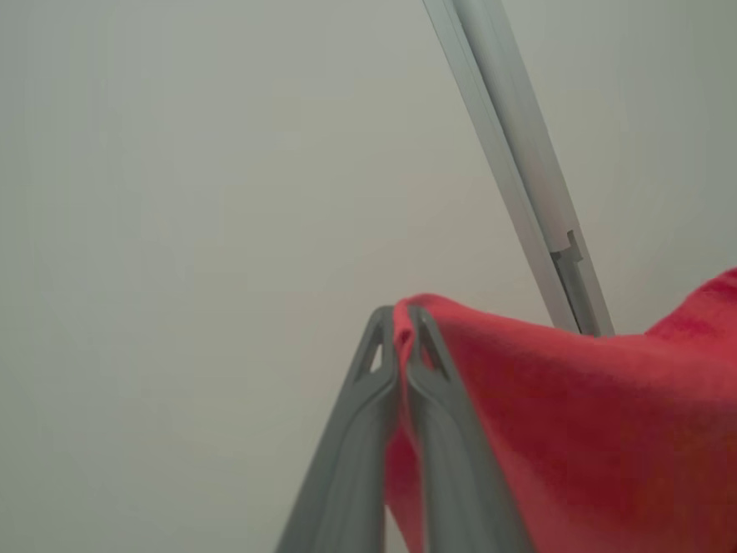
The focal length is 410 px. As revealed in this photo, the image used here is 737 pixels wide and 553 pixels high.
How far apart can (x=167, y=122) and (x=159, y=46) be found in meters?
0.05

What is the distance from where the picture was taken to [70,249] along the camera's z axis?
0.28 meters

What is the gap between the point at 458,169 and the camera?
0.35 m

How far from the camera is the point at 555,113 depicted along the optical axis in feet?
1.24

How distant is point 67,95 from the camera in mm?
275

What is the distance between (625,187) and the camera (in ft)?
1.32

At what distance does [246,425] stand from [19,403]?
0.14 meters

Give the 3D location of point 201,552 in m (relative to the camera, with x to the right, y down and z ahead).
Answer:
(-0.125, 0.208, 0.307)

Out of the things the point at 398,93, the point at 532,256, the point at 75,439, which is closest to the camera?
the point at 75,439

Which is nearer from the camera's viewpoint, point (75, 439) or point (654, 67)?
point (75, 439)

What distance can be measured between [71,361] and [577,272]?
429 mm

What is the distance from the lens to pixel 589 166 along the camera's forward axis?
39.0 centimetres

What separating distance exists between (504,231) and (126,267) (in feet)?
0.98

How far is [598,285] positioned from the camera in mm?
403

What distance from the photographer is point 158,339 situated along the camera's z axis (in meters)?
0.29

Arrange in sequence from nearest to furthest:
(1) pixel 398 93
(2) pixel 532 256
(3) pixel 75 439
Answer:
1. (3) pixel 75 439
2. (1) pixel 398 93
3. (2) pixel 532 256

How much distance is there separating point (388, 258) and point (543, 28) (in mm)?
264

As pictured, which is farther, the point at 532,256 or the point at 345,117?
the point at 532,256

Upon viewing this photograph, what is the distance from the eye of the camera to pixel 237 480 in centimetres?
31.2

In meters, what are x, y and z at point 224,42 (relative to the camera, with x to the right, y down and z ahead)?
(-0.101, -0.166, 0.298)

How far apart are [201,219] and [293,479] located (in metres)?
0.21

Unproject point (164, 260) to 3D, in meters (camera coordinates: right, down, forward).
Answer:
(-0.140, -0.011, 0.294)
